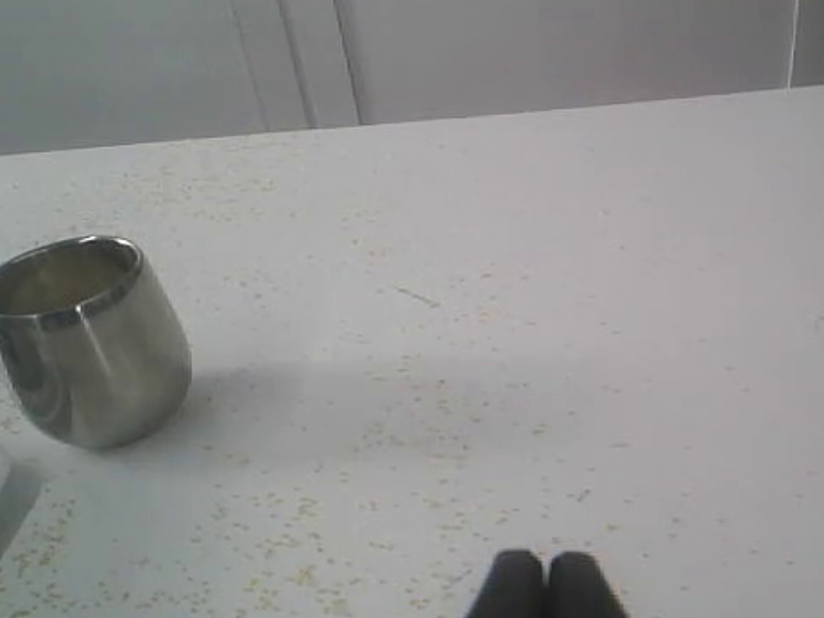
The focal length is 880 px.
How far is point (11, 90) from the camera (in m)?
1.109
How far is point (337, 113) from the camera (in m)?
1.144
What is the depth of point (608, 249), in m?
0.534
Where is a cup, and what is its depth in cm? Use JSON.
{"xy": [86, 339], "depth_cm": 36.1}
